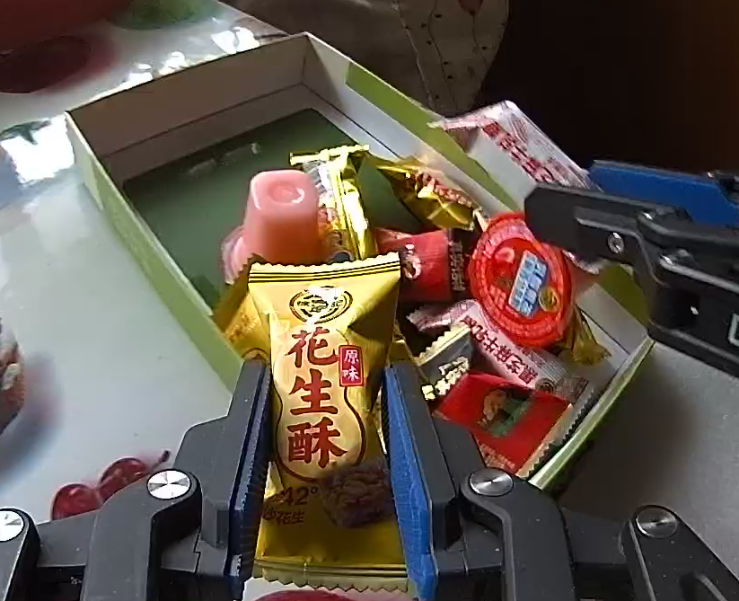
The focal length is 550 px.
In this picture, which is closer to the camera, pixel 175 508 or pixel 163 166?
pixel 175 508

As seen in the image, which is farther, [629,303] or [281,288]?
[629,303]

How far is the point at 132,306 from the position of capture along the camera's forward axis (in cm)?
20.6

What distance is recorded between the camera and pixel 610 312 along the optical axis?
0.227 m

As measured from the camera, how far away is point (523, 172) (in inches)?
6.38

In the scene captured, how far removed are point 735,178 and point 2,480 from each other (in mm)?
264

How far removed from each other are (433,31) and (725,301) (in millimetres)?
595

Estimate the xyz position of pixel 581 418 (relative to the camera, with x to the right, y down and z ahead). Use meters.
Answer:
(0.081, 0.046, 0.197)

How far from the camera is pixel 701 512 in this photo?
18.4cm

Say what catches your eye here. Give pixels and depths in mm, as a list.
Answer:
- gold bar [321, 410]: 109 mm

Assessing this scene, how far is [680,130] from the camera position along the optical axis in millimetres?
795

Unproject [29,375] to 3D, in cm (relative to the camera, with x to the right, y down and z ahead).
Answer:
(-12.7, 3.2, 17.9)

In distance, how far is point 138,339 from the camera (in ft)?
0.651

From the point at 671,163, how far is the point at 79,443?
37.96 inches

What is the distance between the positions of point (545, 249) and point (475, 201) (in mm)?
87

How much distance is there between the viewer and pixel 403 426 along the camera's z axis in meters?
0.098

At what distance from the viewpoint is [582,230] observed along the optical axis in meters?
0.142
